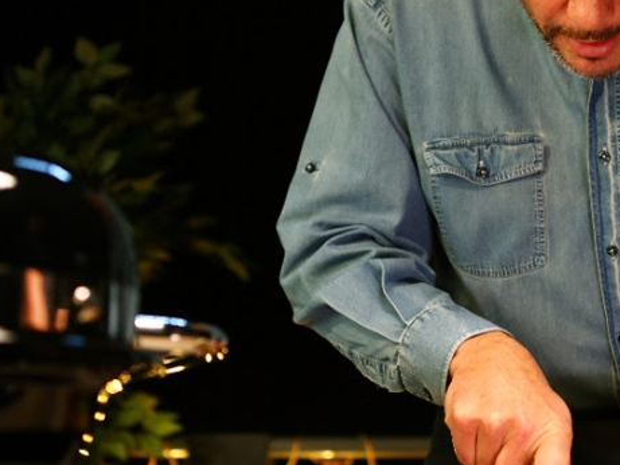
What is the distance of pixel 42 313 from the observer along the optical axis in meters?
0.60

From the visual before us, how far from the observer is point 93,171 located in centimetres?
326

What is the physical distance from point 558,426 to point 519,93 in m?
0.55

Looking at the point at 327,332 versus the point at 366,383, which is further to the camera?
the point at 366,383

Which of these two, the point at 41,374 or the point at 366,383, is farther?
the point at 366,383

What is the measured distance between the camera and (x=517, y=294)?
180 cm

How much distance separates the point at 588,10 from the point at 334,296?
476 millimetres

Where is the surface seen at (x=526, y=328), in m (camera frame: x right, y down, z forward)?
(0.29, 0.13, 1.81)

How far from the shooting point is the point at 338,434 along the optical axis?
382 centimetres

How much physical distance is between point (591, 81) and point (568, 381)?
1.29 feet

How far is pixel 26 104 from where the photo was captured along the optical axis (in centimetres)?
339

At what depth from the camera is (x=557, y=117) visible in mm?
1794

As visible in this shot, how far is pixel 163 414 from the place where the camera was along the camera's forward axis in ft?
10.9

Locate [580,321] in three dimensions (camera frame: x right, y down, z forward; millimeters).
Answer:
(352, 117, 1773)

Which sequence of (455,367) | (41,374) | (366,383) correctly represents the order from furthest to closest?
1. (366,383)
2. (455,367)
3. (41,374)

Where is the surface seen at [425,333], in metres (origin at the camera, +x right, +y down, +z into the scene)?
(0.14, 0.12, 1.61)

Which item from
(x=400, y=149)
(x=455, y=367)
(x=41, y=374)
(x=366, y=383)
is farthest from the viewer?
(x=366, y=383)

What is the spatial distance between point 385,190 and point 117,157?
155 cm

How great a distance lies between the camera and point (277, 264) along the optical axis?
3.89 meters

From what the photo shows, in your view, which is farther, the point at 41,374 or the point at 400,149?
the point at 400,149

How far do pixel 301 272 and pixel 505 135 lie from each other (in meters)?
0.32

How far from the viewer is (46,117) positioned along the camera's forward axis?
133 inches

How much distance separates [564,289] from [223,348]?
3.52 feet
